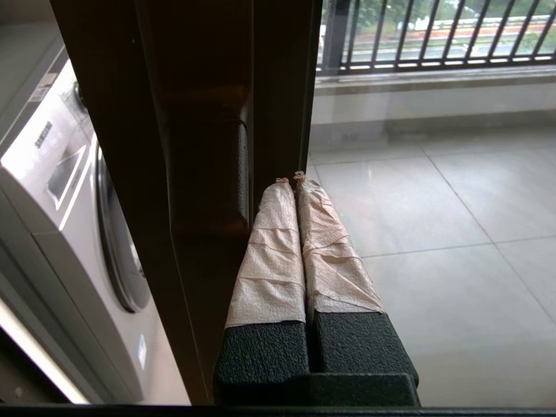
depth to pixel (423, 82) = 1898 mm
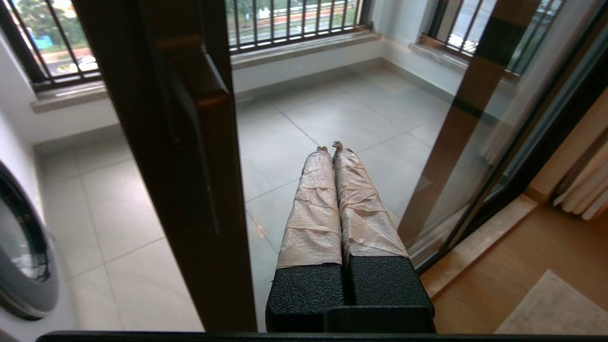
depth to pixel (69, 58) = 1494 mm
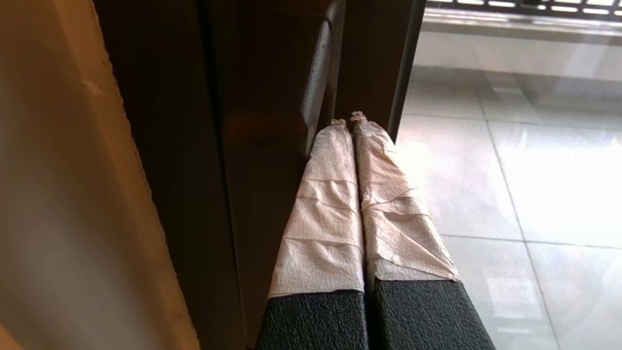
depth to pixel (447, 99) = 1873 mm
